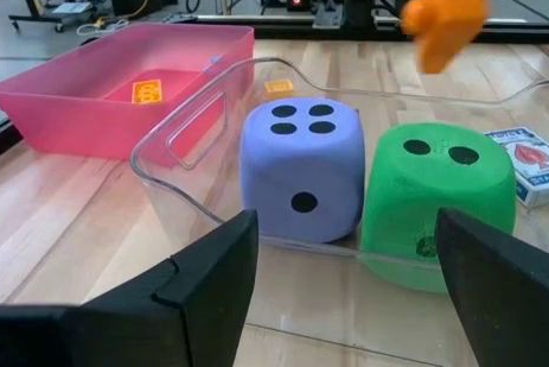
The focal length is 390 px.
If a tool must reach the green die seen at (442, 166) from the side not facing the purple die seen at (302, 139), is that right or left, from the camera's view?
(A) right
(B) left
A
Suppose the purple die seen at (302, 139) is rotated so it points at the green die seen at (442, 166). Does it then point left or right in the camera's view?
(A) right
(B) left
A
